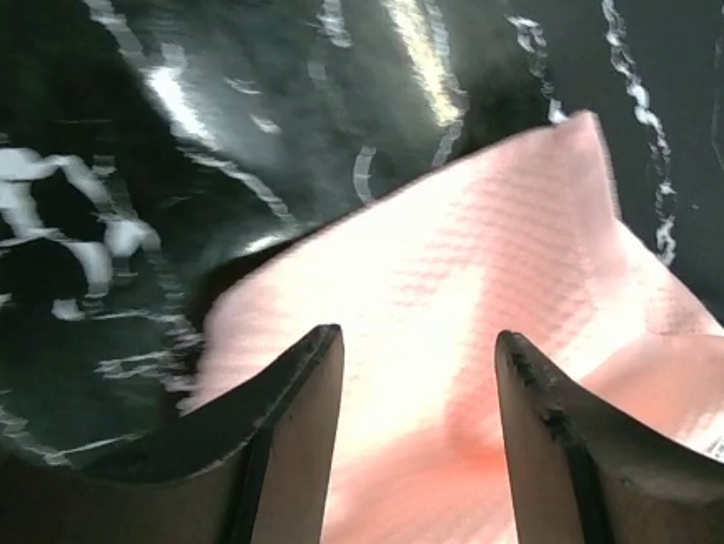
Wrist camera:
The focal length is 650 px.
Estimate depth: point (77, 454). 7.4 inches
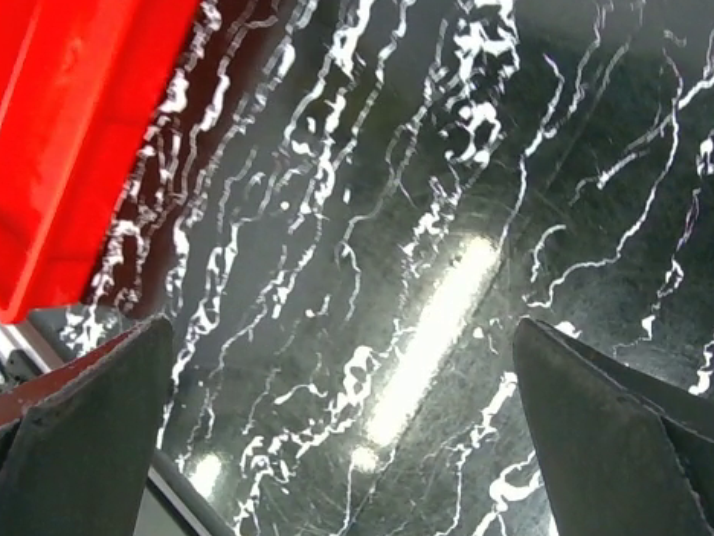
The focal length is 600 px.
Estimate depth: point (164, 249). 21.9 inches
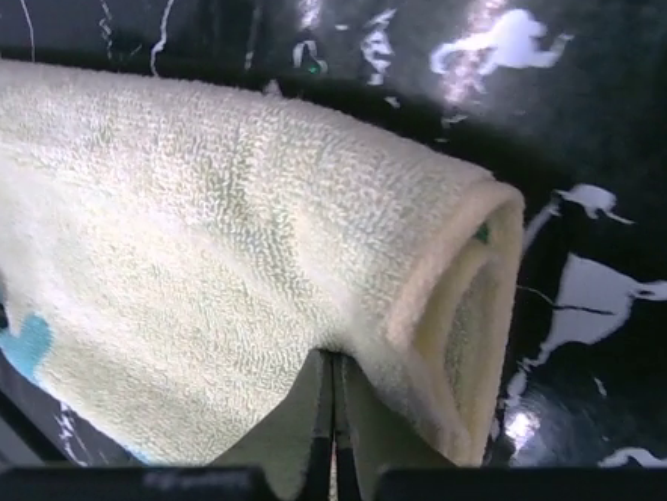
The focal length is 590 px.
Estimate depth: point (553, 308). 4.4 inches
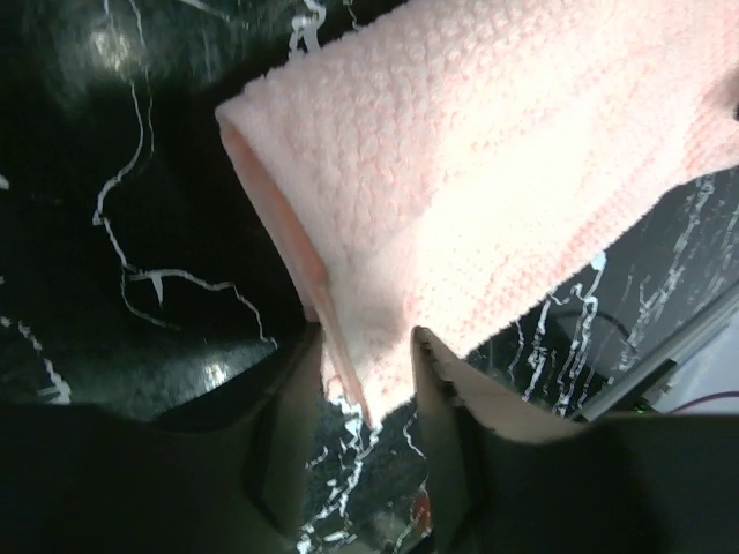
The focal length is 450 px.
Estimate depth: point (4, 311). 3.7 inches
